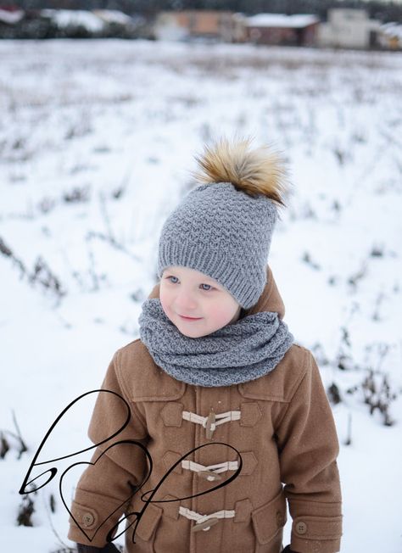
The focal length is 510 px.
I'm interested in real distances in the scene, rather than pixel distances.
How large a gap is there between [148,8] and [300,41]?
1955 cm

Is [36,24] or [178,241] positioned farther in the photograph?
[36,24]

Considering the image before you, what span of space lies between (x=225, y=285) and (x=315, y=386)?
1.59 feet

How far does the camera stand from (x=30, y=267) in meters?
4.25

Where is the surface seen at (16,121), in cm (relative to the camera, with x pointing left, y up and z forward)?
(329, 276, 910)

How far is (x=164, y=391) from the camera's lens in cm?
163

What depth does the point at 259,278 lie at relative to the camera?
161cm

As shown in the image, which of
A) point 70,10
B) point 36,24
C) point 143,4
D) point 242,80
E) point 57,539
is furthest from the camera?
point 143,4

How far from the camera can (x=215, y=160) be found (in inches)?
64.5

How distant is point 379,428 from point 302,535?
1253mm

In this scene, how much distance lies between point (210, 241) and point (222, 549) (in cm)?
101

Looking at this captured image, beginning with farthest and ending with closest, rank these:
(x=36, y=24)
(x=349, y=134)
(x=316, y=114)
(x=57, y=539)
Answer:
(x=36, y=24)
(x=316, y=114)
(x=349, y=134)
(x=57, y=539)

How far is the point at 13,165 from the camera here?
690 cm

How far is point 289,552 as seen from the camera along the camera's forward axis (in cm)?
173

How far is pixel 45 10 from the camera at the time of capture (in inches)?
1848

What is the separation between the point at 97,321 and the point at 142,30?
47739mm

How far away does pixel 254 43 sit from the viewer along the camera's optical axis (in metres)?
42.4

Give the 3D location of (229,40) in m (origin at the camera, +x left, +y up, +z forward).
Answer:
(-3.08, 25.62, 55.38)

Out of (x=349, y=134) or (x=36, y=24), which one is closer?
(x=349, y=134)

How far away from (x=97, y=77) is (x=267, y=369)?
1635 centimetres

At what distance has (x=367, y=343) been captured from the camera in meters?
3.40

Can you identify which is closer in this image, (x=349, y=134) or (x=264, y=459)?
(x=264, y=459)

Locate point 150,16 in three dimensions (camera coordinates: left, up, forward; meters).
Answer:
(5.88, 30.31, 59.53)
